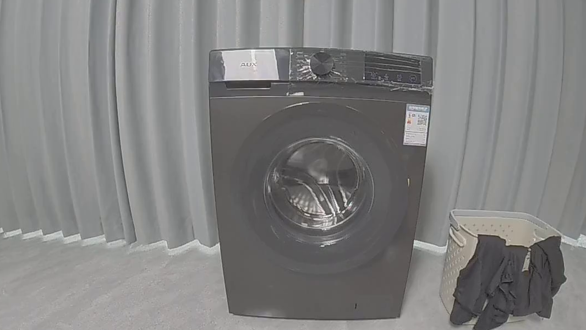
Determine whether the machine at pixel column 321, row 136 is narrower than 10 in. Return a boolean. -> false
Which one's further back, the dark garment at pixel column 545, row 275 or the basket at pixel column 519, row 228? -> the basket
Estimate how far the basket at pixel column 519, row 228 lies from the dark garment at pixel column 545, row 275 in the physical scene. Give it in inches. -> 11 in
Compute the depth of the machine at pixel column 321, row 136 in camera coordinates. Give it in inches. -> 29 in
